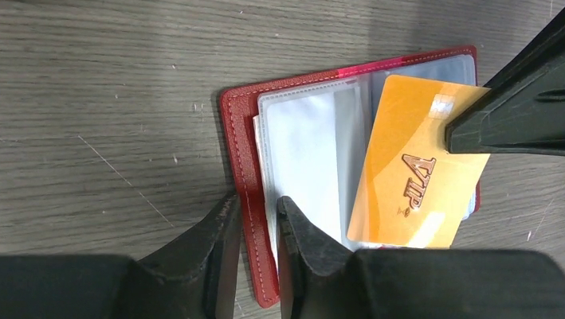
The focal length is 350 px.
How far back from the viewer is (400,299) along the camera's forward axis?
0.106 ft

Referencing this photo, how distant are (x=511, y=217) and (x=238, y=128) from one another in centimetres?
23.0

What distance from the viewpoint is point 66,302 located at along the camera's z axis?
3.0cm

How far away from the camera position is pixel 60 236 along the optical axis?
4.68 inches

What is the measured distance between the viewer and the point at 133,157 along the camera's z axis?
0.127m

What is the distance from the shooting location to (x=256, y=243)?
0.155 m

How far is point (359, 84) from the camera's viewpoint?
166 mm

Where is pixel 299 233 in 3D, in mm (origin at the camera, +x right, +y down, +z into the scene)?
(5, 21, 99)

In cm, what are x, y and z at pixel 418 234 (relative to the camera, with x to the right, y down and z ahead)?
(6.7, 3.7, 17.3)

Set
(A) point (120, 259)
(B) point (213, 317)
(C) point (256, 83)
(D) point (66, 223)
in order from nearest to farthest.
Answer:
1. (A) point (120, 259)
2. (B) point (213, 317)
3. (D) point (66, 223)
4. (C) point (256, 83)

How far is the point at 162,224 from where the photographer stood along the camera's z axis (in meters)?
0.136

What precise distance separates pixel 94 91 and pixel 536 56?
16.4 centimetres

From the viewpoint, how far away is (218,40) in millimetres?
135

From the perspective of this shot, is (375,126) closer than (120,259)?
No

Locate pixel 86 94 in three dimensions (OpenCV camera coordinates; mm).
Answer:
(-68, -23, 116)

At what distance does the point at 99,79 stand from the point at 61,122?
0.019 m

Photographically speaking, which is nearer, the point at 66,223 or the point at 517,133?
the point at 66,223

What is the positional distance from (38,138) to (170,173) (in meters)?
0.046

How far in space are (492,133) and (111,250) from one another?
16.0 cm

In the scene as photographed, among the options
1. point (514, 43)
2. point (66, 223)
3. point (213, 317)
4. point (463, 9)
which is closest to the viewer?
point (213, 317)

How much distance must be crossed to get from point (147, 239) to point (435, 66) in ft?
0.540

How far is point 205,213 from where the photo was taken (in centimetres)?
14.5
